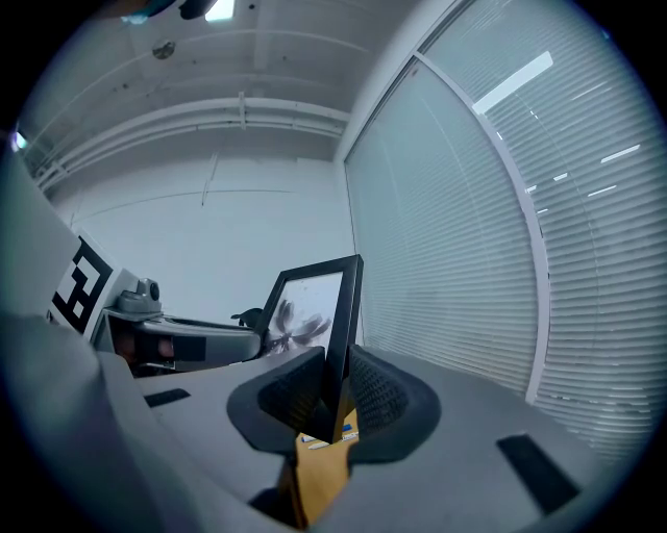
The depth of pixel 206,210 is 48.7 in.
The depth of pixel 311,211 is 59.4 in.
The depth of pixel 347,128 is 51.8 in.
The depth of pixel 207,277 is 45.3 in.
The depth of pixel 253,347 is 5.0 in.
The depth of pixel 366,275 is 47.8 in.
